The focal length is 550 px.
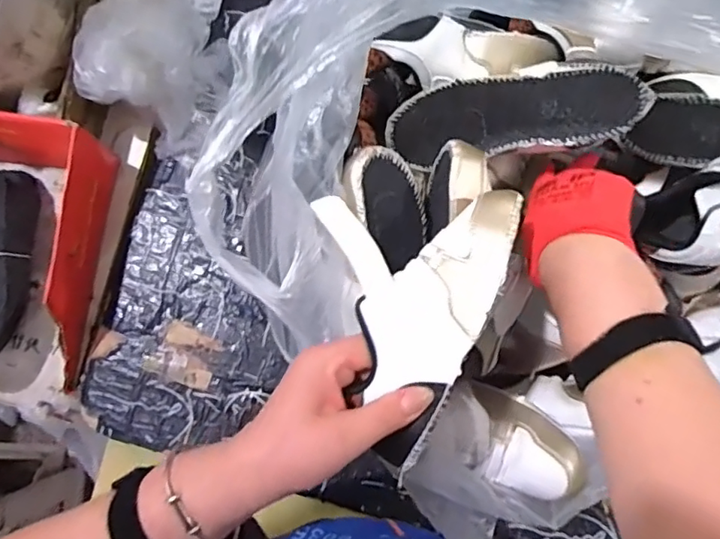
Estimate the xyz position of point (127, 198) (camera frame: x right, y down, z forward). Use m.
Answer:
(-0.293, -0.090, 0.683)

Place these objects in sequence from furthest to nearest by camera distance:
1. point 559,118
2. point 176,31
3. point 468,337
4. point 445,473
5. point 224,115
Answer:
point 176,31, point 445,473, point 559,118, point 468,337, point 224,115

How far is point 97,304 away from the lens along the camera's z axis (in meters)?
0.659

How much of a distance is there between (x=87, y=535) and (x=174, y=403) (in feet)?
0.932

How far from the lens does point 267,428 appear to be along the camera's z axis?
329mm

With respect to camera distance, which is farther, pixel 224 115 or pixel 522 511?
pixel 522 511

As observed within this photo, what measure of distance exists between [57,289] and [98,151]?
167 millimetres

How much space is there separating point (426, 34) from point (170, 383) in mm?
446

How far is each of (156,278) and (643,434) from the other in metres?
0.509

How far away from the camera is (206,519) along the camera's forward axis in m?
0.326

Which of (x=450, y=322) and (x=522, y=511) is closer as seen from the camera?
(x=450, y=322)

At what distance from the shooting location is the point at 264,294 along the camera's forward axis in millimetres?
380

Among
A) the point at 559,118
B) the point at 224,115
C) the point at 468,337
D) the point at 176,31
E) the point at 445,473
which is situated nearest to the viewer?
the point at 224,115

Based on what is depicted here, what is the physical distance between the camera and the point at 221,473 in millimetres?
328

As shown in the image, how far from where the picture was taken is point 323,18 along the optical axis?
0.310m

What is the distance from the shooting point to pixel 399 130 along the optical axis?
472mm

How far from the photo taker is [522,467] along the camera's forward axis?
0.478 m

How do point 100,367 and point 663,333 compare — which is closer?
point 663,333

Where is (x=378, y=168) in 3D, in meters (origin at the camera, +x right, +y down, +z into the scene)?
(0.013, -0.075, 0.408)

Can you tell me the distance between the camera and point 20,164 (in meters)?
0.684

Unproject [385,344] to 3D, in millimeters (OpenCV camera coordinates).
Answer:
(16, 46, 351)

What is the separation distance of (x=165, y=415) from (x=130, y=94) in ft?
1.165

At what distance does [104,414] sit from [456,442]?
39.1 centimetres
